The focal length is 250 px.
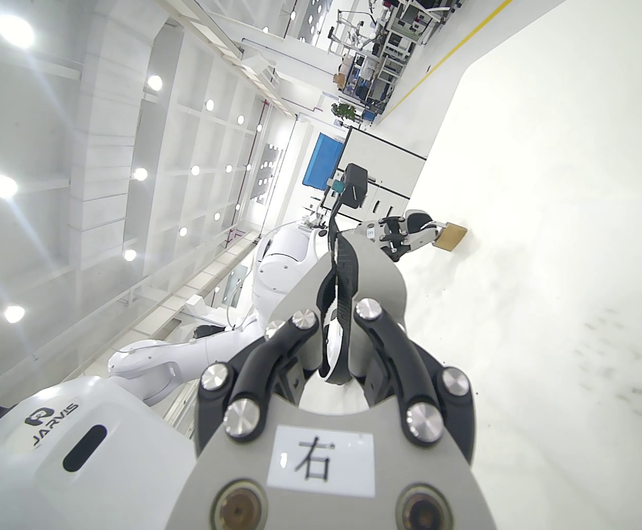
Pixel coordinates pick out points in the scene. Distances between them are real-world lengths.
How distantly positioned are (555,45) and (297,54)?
549.4 centimetres

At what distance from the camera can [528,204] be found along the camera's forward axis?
0.260 m

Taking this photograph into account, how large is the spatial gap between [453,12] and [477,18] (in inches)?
56.63

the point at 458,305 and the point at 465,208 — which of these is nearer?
the point at 458,305

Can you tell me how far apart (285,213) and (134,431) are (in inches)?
246.23

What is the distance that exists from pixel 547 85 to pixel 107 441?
768mm

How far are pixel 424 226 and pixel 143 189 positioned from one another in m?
4.653

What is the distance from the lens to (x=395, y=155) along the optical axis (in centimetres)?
199.8

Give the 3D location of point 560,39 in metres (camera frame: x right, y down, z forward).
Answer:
(0.303, -0.282, 0.253)

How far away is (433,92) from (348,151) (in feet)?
6.777

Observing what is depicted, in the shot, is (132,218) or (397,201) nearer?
(397,201)

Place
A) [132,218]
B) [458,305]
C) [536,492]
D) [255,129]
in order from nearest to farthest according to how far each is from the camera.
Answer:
[536,492], [458,305], [132,218], [255,129]

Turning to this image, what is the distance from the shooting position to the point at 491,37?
1.881 meters

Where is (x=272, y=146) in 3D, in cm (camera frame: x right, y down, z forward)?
(-117.9, -300.8, 602.4)

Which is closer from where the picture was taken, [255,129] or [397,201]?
[397,201]

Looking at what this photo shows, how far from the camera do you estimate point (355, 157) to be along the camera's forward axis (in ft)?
6.449

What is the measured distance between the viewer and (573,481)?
0.150 m

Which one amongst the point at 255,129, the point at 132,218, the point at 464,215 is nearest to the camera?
the point at 464,215

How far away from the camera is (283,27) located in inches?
199.58

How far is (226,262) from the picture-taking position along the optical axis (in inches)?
244.10

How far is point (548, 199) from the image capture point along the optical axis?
0.237 m

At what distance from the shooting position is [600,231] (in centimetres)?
18.0

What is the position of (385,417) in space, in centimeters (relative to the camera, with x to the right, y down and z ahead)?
(1.7, 3.9, 6.5)
